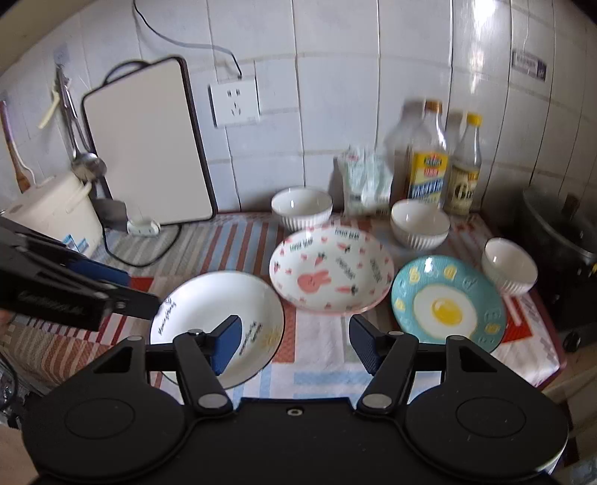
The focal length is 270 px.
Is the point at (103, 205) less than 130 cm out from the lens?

yes

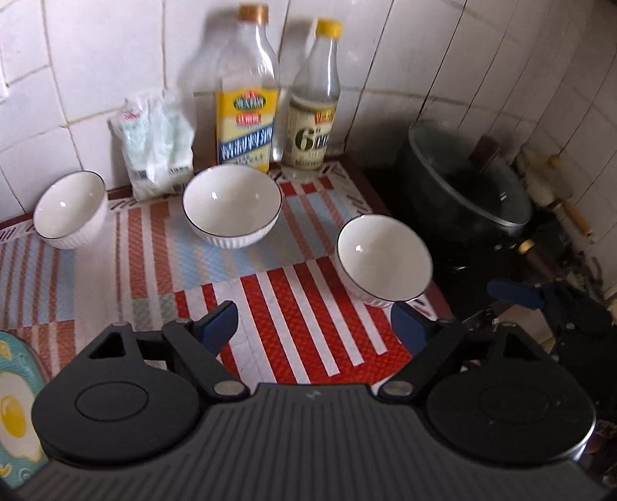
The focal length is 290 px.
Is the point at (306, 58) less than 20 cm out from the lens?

no

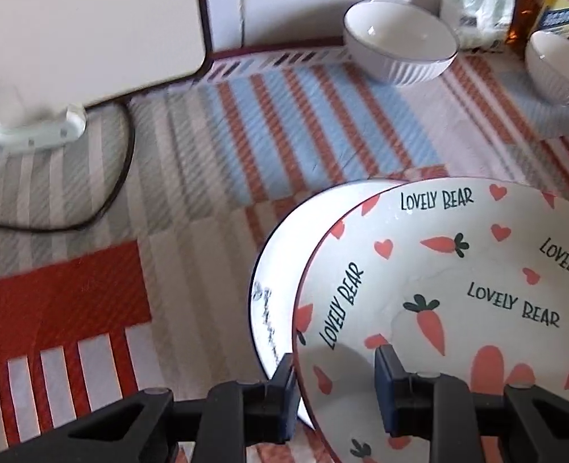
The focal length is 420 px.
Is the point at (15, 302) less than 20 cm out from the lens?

no

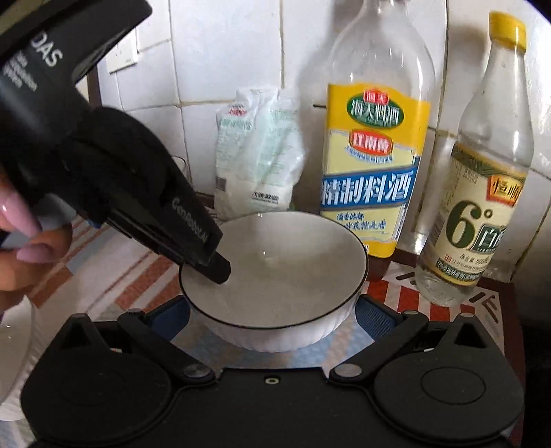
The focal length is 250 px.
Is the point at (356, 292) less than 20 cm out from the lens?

yes

